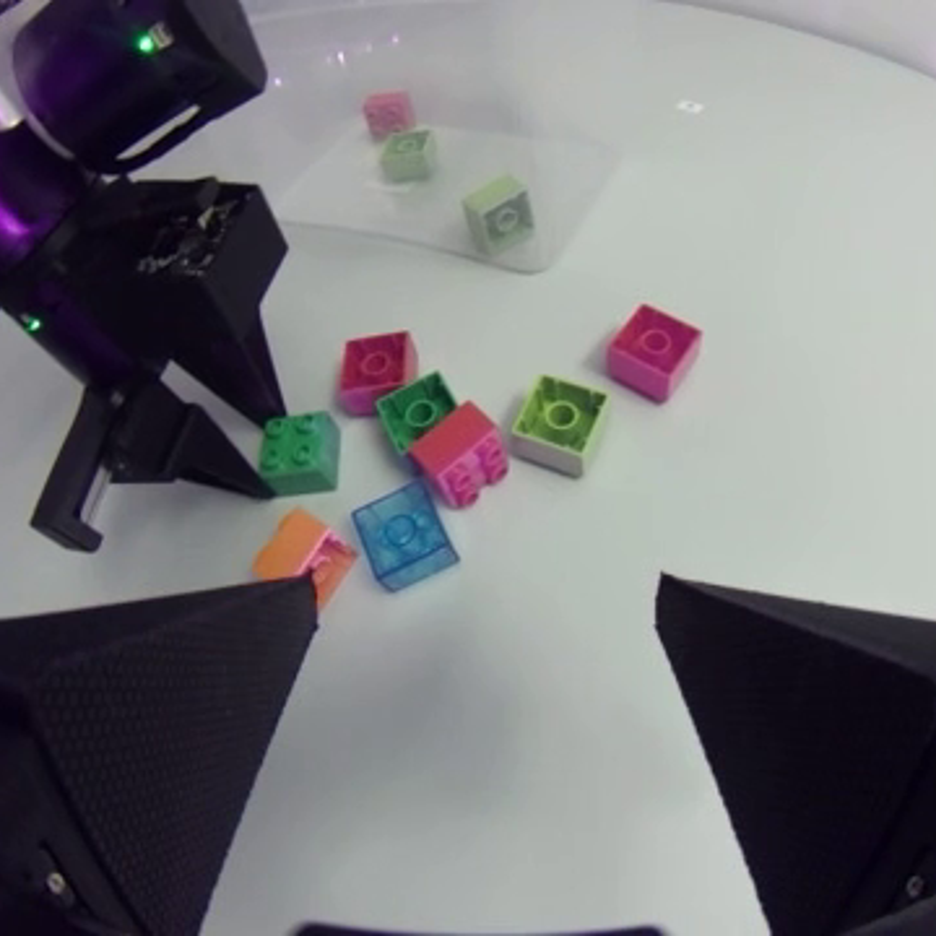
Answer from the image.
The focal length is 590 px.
Question: I'd like to know the width of the magenta brick seen at (653, 349). Use cm. Tell me briefly.
Answer: My estimate is 3.5 cm.

Question: What is the depth value of the lime brick seen at (560, 425) in cm? Tell me briefly.
Answer: Its depth is about 24.8 cm.

Question: Estimate depth: the magenta brick seen at (653, 349). Use cm. Tell me briefly.
Answer: Roughly 25.8 cm from the viewpoint.

